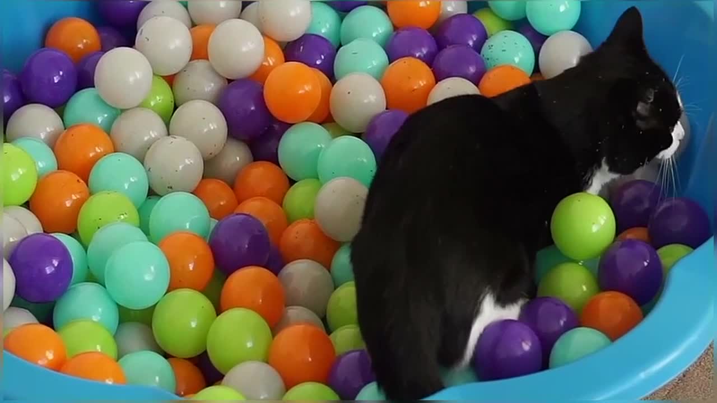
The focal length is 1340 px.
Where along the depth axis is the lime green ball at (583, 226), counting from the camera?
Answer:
1.233 m
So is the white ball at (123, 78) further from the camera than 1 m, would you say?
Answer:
yes
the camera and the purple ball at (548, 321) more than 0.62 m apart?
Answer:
yes
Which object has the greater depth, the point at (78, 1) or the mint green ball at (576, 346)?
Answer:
the point at (78, 1)
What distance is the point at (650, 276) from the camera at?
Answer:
1.205 m
